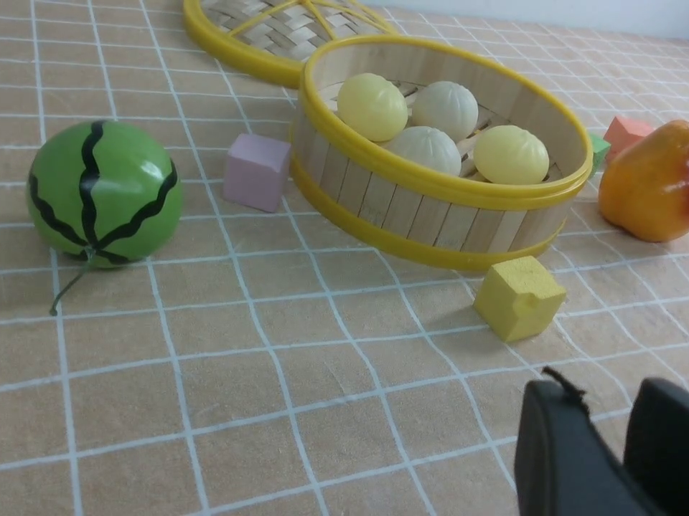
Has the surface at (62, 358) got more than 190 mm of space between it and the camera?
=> yep
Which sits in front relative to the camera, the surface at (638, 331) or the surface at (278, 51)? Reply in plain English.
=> the surface at (638, 331)
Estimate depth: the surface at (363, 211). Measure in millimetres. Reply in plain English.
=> 424 mm.
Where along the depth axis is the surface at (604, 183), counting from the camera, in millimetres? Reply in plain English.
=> Depth: 514 mm.
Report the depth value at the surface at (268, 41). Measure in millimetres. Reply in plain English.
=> Somewhere near 587 mm.
